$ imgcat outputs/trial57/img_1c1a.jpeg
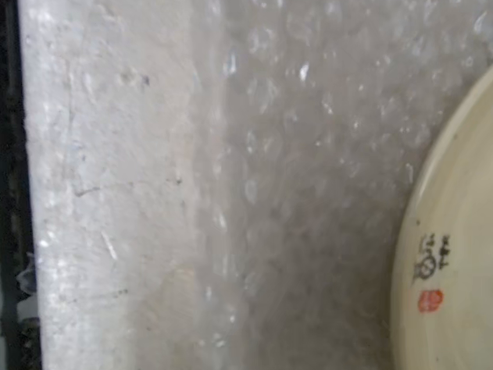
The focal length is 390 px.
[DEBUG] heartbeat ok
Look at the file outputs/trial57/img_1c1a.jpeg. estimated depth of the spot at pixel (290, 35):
0.106 m
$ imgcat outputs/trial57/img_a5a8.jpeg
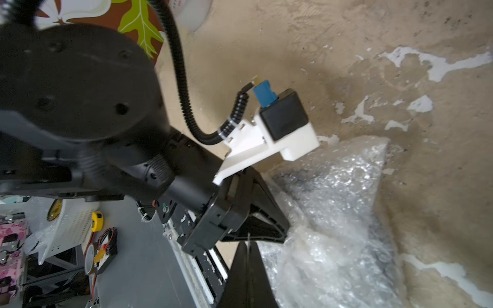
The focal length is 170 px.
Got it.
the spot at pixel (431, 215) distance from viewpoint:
0.138 m
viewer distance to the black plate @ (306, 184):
0.178 m
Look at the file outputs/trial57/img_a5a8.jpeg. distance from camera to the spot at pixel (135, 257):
0.435 m
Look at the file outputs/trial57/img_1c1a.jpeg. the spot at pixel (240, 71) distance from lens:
0.106 m
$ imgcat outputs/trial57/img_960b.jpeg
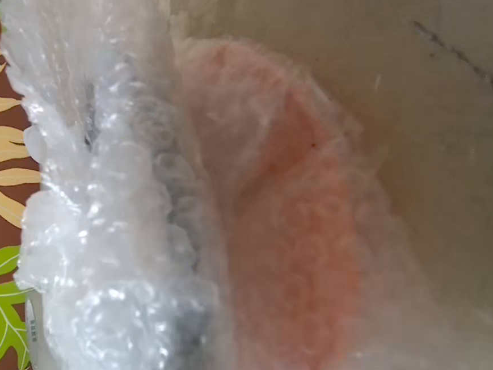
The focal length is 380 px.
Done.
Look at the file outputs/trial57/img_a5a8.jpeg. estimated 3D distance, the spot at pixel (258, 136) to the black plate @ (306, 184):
0.074 m
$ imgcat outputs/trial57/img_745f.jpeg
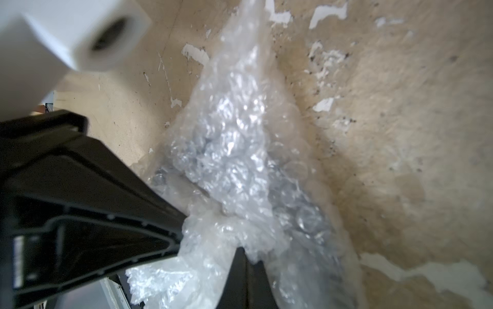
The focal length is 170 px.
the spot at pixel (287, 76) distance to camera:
0.093 m
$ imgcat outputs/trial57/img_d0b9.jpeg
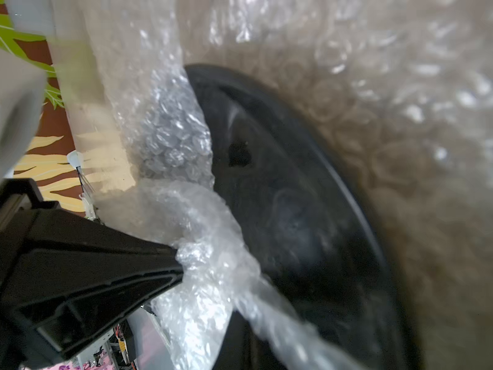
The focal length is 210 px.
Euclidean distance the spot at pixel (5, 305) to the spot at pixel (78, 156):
0.554 m
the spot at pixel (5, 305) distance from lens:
0.073 m
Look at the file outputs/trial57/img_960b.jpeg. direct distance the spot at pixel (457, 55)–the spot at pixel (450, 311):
0.065 m
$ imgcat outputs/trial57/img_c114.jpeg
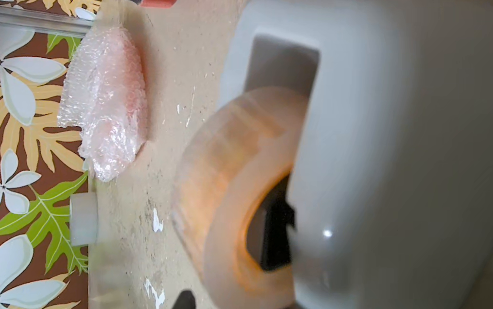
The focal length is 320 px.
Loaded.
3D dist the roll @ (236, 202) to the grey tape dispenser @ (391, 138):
0.029 m
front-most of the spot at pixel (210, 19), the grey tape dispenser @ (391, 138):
The grey tape dispenser @ (391, 138)
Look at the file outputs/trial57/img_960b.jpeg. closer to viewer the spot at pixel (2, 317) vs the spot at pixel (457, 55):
The spot at pixel (457, 55)
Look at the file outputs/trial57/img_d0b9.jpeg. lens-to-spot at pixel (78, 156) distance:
0.508 m
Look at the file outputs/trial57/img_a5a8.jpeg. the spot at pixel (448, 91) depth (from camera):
0.139 m
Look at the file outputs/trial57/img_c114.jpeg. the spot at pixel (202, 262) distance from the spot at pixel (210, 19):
0.167 m
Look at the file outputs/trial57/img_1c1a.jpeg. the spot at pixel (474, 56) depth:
0.113 m
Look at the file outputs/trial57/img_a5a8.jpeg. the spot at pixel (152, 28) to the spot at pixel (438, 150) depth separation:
0.364 m
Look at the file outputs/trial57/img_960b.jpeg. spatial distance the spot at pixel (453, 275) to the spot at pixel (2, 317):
0.661 m
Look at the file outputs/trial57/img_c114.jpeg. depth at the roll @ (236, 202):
0.063 m
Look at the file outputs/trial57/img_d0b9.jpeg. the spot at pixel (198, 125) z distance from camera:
0.092 m
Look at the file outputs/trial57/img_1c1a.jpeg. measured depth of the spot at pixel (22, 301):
0.103 m
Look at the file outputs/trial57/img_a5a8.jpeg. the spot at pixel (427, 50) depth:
0.150 m
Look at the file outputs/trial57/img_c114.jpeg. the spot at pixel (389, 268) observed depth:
0.064 m
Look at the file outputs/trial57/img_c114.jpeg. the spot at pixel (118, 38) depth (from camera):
0.319 m
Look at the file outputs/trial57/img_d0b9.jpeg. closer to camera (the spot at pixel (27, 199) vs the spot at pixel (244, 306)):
The spot at pixel (244, 306)
